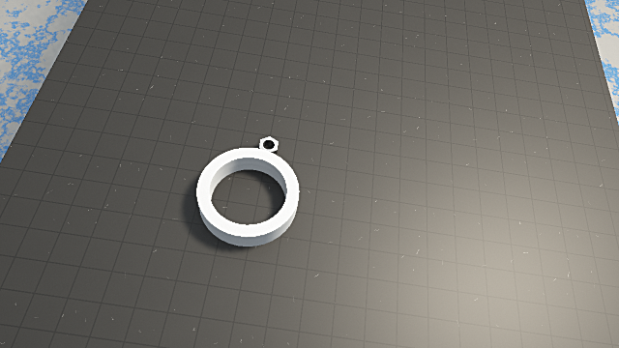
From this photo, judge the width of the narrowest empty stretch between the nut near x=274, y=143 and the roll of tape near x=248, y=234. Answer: 0.6cm.
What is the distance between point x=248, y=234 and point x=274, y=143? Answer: 11.7cm.
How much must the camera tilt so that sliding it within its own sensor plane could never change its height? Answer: 32 degrees.
